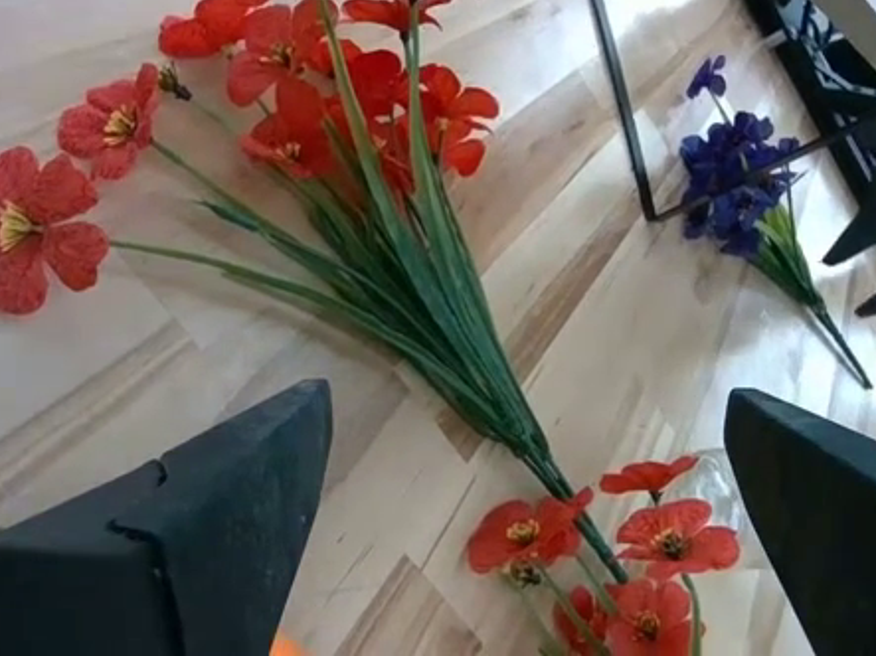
Q1. Horizontally in the frame, is the hand to the right or left of the stem at (560, 595)?
A1. Left

Q2. The stem at (560, 595) doesn't move. Which way, right or left, does the dark red flower at (10, 232) need to travel in the image to reach it?
A2. Right

Q3. Would a robot that picked up the stem at (560, 595) and carried it to the dark red flower at (10, 232) need to move it farther from the camera or closer to the camera?
A3. Closer

Q4. To get to the stem at (560, 595), does the dark red flower at (10, 232) need to travel up or down in the frame?
A4. Down

